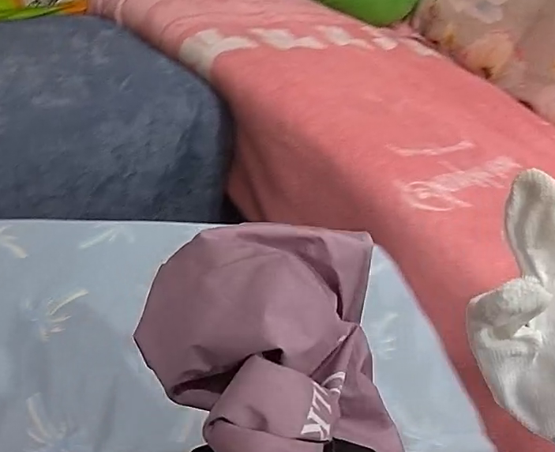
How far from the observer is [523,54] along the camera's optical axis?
37.03 inches

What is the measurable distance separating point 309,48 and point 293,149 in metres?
0.254

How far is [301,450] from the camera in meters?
0.077

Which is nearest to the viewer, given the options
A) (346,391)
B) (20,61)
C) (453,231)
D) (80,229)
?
(346,391)

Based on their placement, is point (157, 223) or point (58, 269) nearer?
point (58, 269)

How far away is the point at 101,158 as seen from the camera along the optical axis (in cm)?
56.3

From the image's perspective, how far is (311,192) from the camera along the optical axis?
0.570 meters

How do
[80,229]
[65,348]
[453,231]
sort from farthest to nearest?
[453,231], [80,229], [65,348]

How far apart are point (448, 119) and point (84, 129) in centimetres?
51.8

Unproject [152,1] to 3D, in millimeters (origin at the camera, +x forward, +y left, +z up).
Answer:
(765, 215, 395)

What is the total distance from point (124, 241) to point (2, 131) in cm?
23.9

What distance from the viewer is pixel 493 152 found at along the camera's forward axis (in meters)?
0.666

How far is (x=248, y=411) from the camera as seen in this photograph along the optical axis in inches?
3.14

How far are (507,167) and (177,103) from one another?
468 millimetres

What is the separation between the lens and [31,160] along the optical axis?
494 mm

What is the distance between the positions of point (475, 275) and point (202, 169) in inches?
16.44

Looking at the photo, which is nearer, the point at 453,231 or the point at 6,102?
the point at 453,231

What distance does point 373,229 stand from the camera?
0.506 metres

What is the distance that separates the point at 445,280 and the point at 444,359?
9.3 centimetres

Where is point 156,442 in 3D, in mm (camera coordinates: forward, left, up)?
(264, 74, -128)

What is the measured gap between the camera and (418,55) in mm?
946

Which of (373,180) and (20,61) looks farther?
(20,61)

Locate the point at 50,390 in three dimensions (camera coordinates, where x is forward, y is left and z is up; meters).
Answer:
(0.267, 0.143, -0.099)
